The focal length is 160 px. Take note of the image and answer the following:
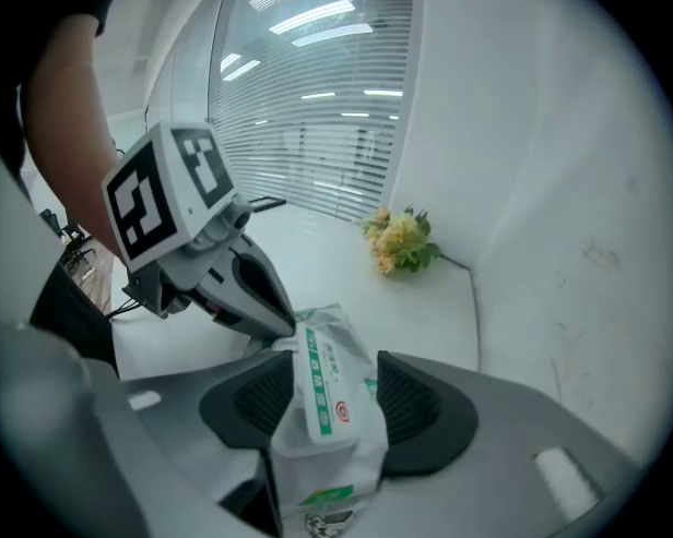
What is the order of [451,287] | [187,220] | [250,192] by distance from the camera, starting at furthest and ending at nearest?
[250,192], [451,287], [187,220]

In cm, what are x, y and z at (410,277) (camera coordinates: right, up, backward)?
(15.6, -1.9, -33.3)

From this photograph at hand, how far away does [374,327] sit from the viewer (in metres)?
0.23

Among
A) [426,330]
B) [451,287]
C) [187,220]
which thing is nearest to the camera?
[187,220]

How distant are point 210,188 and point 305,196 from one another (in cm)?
56.2

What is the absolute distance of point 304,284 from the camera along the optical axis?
0.29 m

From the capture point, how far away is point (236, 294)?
116mm

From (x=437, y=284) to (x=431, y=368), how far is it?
12.50 inches

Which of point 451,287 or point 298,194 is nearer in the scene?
point 451,287

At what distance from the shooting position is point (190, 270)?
85mm

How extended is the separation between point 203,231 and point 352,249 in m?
0.33

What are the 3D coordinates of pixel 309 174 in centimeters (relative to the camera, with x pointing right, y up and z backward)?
(-9.6, 34.3, -54.3)

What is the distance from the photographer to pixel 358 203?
0.51 m

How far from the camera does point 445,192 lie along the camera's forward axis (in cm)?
35.4

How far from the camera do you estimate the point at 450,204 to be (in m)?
0.36

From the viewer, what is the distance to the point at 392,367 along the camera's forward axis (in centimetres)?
7.4

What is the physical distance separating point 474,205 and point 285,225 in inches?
20.45

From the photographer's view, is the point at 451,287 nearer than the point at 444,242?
Yes

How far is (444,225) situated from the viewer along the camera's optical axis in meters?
0.39

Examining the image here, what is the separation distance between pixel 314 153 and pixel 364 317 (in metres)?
0.55

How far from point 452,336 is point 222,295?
1.003 ft

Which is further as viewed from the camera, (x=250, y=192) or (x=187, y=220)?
(x=250, y=192)

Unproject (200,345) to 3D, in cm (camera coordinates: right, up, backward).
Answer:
(-17.4, -9.8, -16.5)
